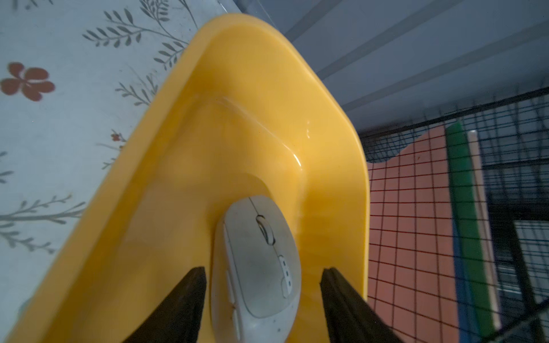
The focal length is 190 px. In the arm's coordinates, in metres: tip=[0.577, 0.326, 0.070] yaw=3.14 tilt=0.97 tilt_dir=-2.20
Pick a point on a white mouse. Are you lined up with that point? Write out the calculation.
White mouse: at (258, 237)
Where the gripper would land if lowered vertically: (251, 272)
Offset right in the image ≈ 0.006 m
Offset up in the image ≈ 0.017 m
Image right, in the arm's axes = (cos(yaw), sin(yaw)) = (cos(3.14), sin(3.14)) = (-1.000, 0.002)
Image up, in the arm's axes = (-sin(yaw), cos(yaw)) = (-0.002, -1.000)
Move = offset right · image right + offset up · image up = 0.006 · (-1.000, 0.002) + 0.017 · (-0.002, -1.000) = (-0.006, -0.017) m
Target = tip + move = (0.577, 0.326) + (-0.006, -0.017) = (0.571, 0.309) m
Length of the move = √((-0.006)² + (-0.017)²) = 0.018 m
Lined up (within 0.02 m)? 0.018 < 0.02, so yes
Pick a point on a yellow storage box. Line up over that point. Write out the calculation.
Yellow storage box: at (237, 133)
Where the gripper would land if lowered vertically: (251, 272)
Offset right in the image ≈ 0.004 m
Offset up in the image ≈ 0.087 m
Image right, in the arm's axes = (cos(yaw), sin(yaw)) = (cos(3.14), sin(3.14)) = (-1.000, 0.002)
Image up, in the arm's axes = (-sin(yaw), cos(yaw)) = (-0.002, -1.000)
Move = offset right · image right + offset up · image up = 0.004 · (-1.000, 0.002) + 0.087 · (-0.002, -1.000) = (-0.004, -0.087) m
Target = tip + move = (0.577, 0.326) + (-0.004, -0.087) = (0.573, 0.239) m
Length of the move = √((-0.004)² + (-0.087)²) = 0.087 m
Already lined up (within 0.02 m)? 0.087 ≥ 0.02, so no
